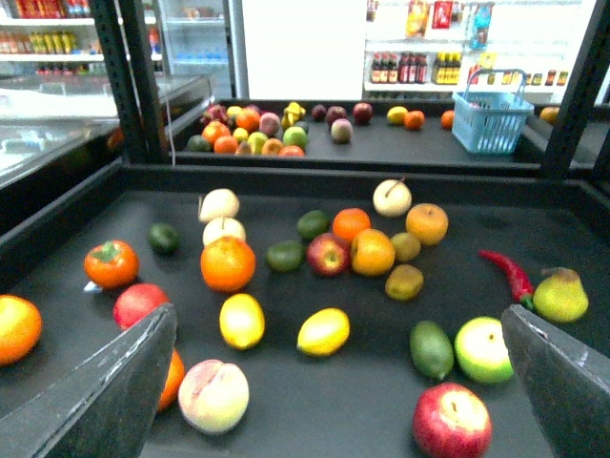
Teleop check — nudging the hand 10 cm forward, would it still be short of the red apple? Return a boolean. true
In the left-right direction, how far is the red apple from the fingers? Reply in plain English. That's 14.8 cm right.
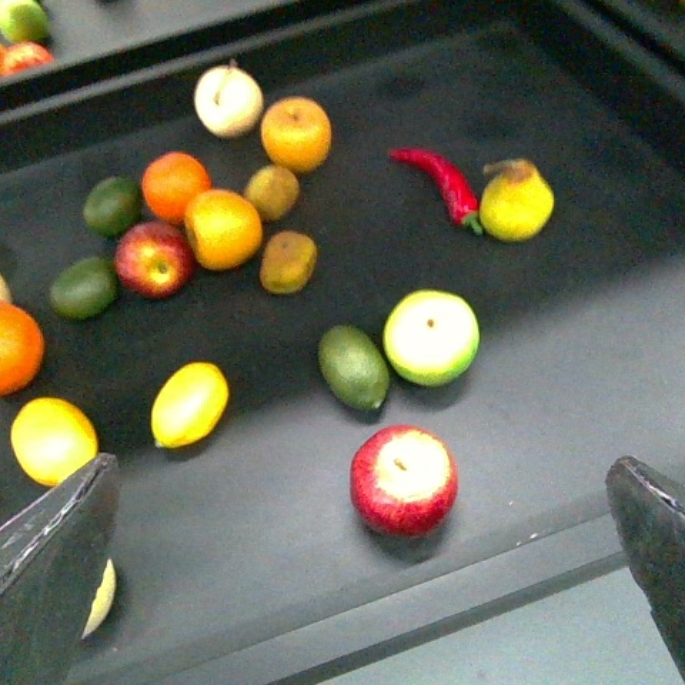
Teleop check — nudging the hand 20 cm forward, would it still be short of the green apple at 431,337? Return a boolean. true
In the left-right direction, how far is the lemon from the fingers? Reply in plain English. That's 11.7 cm left.
